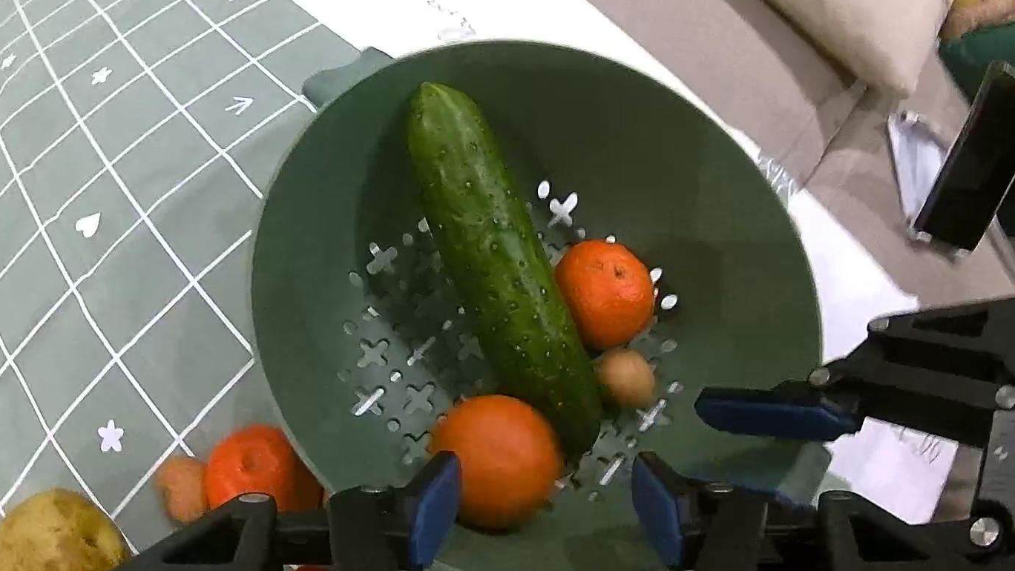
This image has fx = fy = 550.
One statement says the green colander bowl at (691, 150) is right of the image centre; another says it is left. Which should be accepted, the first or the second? the first
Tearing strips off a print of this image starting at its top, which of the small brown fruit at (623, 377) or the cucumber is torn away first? the cucumber
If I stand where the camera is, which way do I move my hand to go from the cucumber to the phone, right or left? right
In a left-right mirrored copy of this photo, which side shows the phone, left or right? left
